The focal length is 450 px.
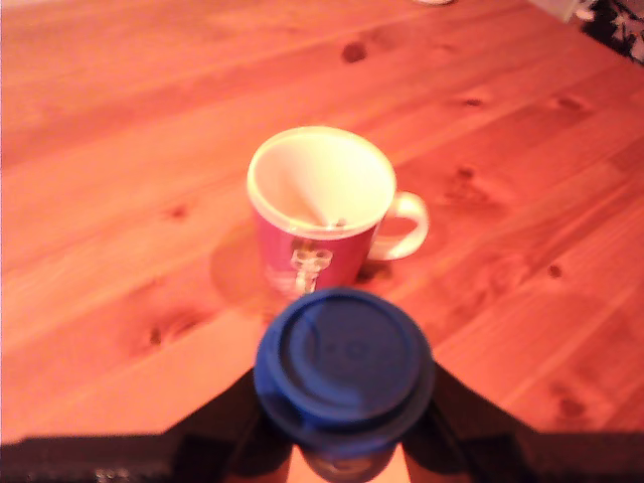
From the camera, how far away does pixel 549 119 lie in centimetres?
47.1

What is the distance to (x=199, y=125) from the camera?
41.0 cm

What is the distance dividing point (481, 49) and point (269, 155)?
0.393m

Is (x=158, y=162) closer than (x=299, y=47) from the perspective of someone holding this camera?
Yes

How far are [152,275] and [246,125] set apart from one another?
17.4 centimetres

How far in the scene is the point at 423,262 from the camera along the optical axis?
34.4 cm

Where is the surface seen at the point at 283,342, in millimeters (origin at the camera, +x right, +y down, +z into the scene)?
(-8, 19, 88)

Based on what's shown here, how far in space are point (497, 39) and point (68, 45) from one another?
0.484 meters

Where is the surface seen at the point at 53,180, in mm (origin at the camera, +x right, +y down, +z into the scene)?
(-210, -50, 354)

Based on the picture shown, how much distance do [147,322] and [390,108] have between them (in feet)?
1.005

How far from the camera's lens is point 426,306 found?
0.321m

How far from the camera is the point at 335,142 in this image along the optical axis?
0.275 m

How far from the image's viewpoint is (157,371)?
0.274 meters

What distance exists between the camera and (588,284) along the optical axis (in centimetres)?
34.8

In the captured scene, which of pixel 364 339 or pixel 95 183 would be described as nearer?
pixel 364 339

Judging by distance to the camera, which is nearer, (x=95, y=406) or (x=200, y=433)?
(x=200, y=433)

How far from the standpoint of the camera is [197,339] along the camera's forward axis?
28.9cm

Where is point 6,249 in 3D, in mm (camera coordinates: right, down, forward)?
(-219, 3, 313)

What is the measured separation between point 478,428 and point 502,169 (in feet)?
1.248

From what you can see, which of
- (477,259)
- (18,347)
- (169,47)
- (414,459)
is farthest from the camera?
(169,47)

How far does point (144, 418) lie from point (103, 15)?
0.449 m

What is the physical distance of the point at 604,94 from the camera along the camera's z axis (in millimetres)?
512

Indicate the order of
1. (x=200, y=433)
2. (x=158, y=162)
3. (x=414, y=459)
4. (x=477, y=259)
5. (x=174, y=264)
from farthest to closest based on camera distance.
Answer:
1. (x=158, y=162)
2. (x=477, y=259)
3. (x=174, y=264)
4. (x=414, y=459)
5. (x=200, y=433)
